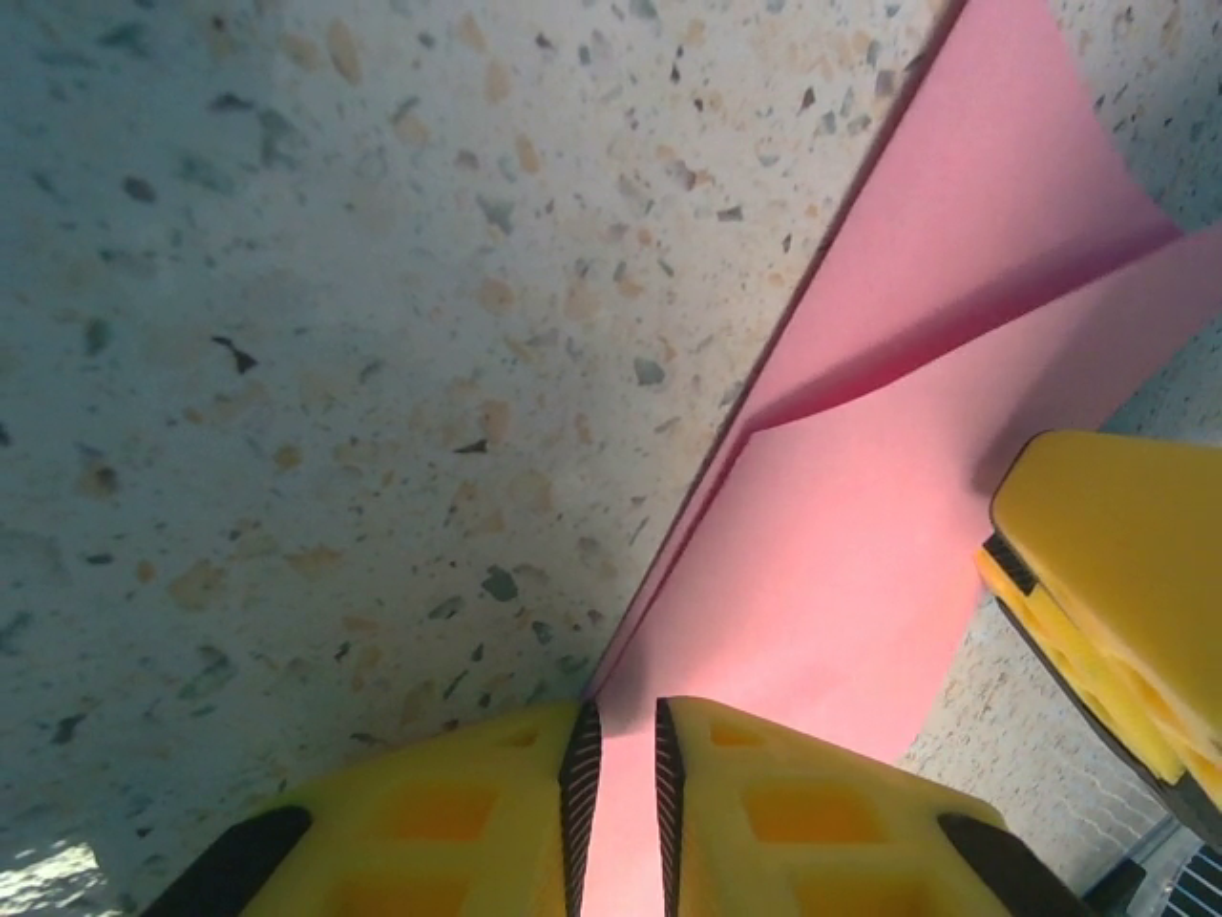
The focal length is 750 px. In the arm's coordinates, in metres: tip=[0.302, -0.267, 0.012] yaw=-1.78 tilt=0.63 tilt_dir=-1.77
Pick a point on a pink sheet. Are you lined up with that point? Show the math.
Pink sheet: at (816, 600)
Going straight down, the gripper lands at: (608, 717)
Offset right in the picture ≈ 0.037 m
Offset up in the picture ≈ 0.003 m
Picture right, in the arm's axes = (cos(yaw), sin(yaw)) = (cos(-1.78), sin(-1.78)) = (-0.208, -0.978)
Picture up, in the arm's axes = (-sin(yaw), cos(yaw)) = (0.978, -0.208)
Move = offset right × picture right + offset up × picture up = 0.037 × (-0.208, -0.978) + 0.003 × (0.978, -0.208) = (-0.005, -0.037) m
New position = tip + move = (0.302, -0.267) + (-0.005, -0.037) = (0.297, -0.304) m
Distance to move = √((-0.005)² + (-0.037)²) = 0.037 m
Lined up (within 0.02 m)? 0.037 ≥ 0.02, so no
